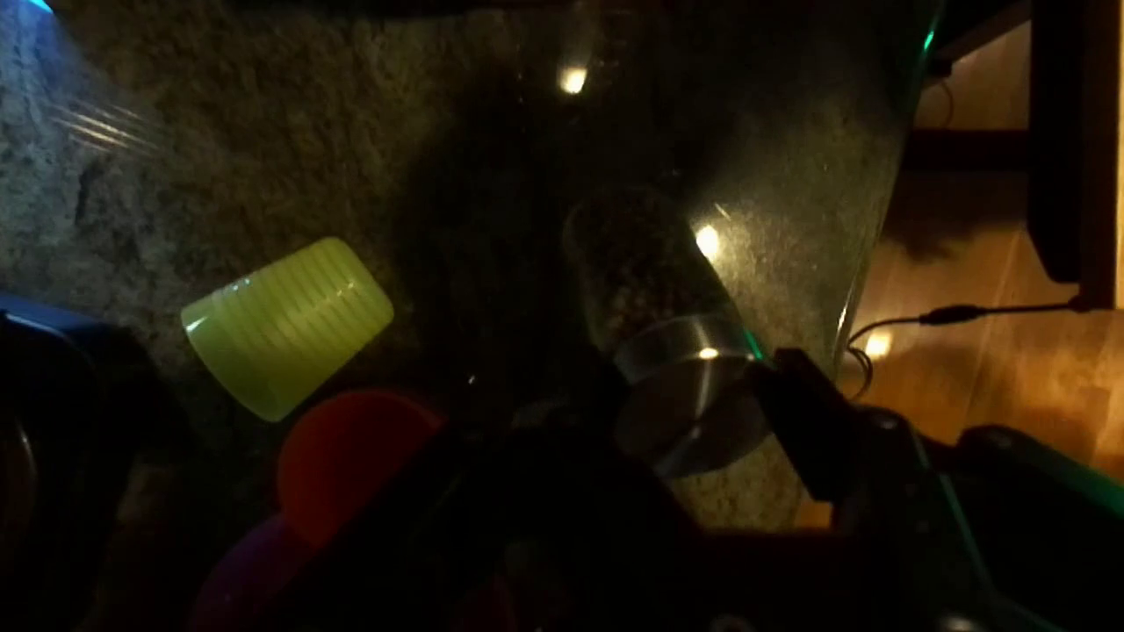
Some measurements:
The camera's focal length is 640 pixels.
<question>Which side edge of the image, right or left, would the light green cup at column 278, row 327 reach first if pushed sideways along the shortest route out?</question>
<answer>left</answer>
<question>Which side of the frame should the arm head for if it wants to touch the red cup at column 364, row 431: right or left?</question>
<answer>left</answer>
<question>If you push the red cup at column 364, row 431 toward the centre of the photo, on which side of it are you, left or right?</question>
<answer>left</answer>
